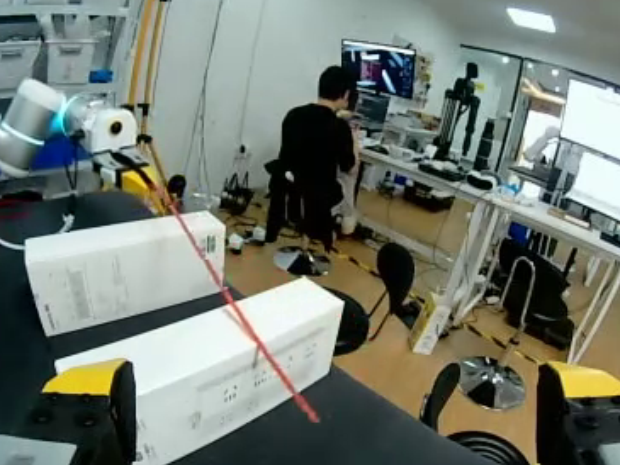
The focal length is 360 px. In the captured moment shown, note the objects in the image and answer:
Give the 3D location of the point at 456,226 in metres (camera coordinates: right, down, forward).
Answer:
(1.531, -0.052, 3.548)

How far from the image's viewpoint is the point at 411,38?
4.168 m

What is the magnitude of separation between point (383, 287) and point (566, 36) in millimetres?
4170

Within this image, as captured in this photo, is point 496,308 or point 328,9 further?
point 328,9

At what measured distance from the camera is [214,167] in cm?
293.7

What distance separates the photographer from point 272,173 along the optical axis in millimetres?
1851

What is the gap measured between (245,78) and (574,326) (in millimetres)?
3198

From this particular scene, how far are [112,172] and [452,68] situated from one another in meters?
6.167

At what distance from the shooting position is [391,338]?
5.596 ft

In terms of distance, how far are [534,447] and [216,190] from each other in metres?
2.903

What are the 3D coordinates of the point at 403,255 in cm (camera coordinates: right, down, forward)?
(27.7, 7.0, 104.3)

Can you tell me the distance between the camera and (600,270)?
2.700 m

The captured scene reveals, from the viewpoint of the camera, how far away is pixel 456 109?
11.680 feet

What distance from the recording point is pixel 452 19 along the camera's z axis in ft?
14.629

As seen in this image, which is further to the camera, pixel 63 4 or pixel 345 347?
pixel 63 4

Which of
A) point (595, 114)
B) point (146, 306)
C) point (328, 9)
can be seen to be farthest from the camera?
point (328, 9)

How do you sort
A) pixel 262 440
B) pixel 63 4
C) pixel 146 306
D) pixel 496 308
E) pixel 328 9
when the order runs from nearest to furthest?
pixel 262 440 → pixel 146 306 → pixel 63 4 → pixel 496 308 → pixel 328 9

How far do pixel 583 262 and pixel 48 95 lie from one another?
4.405m

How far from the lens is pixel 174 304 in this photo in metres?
0.477

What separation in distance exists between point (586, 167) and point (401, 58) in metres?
1.388

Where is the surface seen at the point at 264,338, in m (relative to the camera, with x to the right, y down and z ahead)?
(-0.040, 0.091, 0.298)

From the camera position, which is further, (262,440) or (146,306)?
(146,306)

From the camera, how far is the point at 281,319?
1.063ft
